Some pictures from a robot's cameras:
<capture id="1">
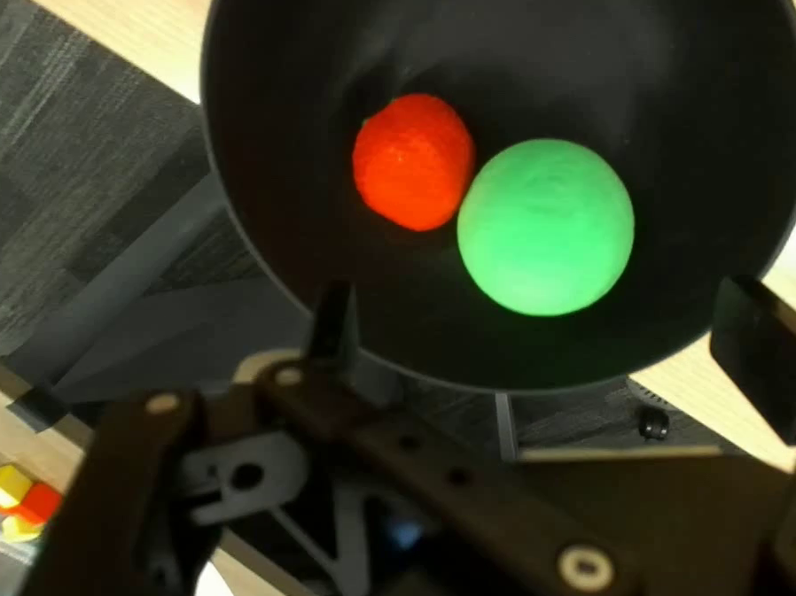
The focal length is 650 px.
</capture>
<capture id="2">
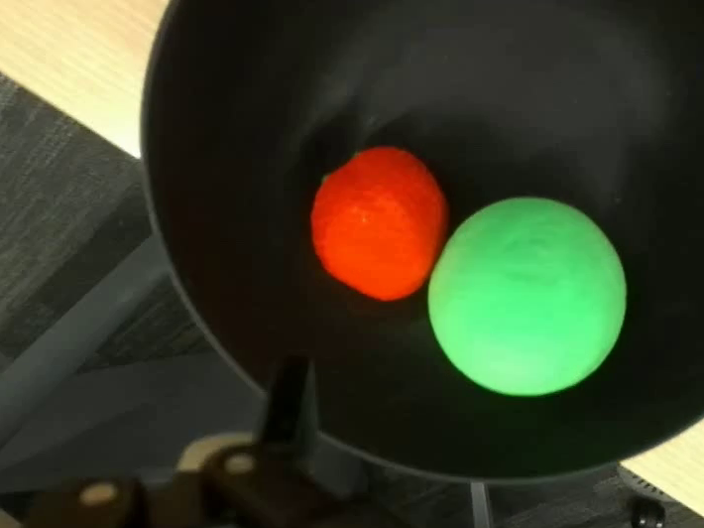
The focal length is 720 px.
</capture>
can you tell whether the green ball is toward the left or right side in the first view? Right.
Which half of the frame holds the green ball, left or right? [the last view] Right.
